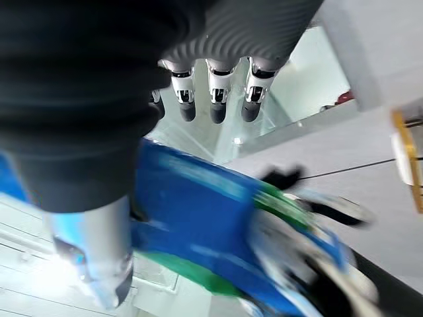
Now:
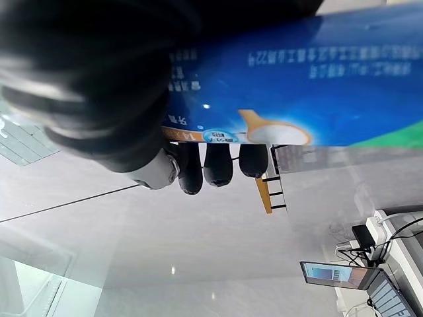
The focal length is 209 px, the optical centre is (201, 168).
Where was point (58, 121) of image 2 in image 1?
moved
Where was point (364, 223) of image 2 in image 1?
out of view
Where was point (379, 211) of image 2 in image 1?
out of view
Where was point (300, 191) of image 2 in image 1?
out of view
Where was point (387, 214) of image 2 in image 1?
out of view
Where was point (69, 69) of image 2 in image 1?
on the gripper
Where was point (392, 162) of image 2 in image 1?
out of view
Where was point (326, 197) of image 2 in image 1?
out of view
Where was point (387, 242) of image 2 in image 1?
out of view
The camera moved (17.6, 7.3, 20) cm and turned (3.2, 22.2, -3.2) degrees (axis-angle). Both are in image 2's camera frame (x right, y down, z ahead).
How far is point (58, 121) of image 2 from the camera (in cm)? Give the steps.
Same point in image 1: it moved, so can't triangulate
Depth ≈ 6.5 cm
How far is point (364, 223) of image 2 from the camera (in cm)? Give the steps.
Same point in image 1: out of view, so can't triangulate
Depth ≈ 77.0 cm
